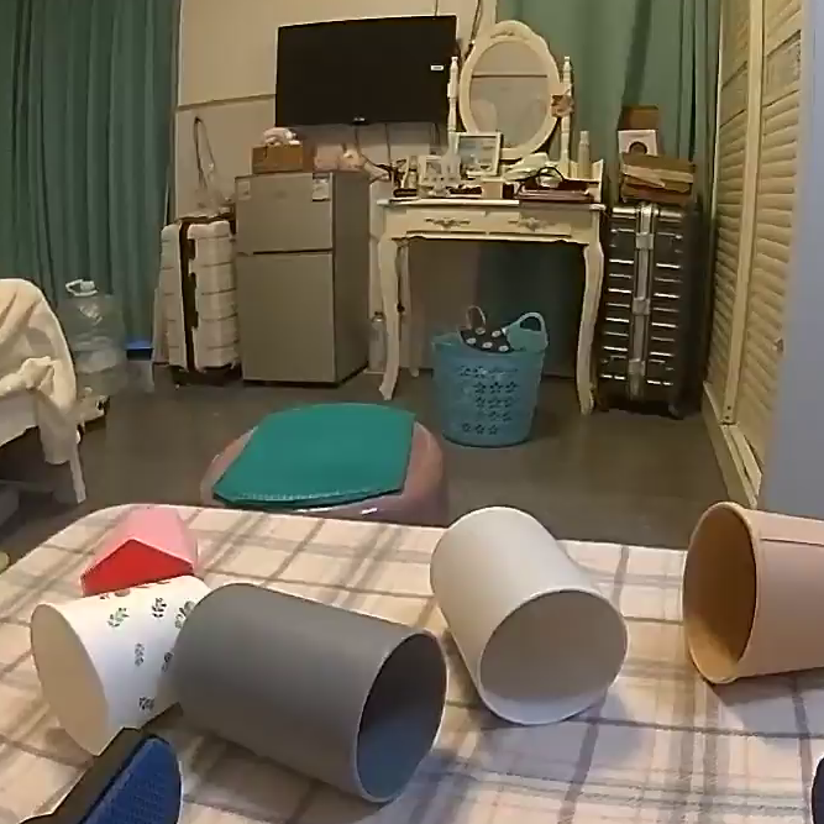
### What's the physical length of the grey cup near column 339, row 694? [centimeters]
11.5 centimetres

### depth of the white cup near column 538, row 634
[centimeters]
31.9 centimetres

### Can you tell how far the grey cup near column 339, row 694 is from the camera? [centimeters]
26.2 centimetres

